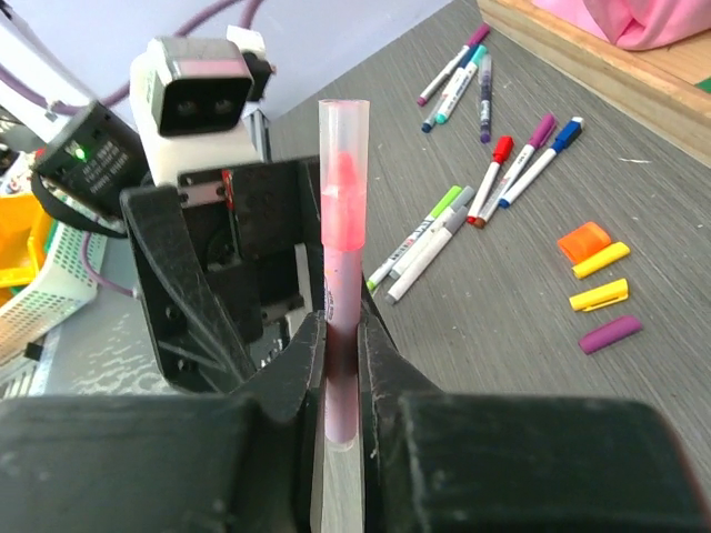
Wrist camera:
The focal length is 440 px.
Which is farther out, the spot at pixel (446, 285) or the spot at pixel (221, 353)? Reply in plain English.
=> That would be the spot at pixel (446, 285).
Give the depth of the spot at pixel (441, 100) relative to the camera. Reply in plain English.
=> I'd say 53.4 cm.
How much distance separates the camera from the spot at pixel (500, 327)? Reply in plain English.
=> It's about 36.5 cm away.
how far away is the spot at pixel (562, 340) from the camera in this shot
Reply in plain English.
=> It's roughly 33.5 cm from the lens.
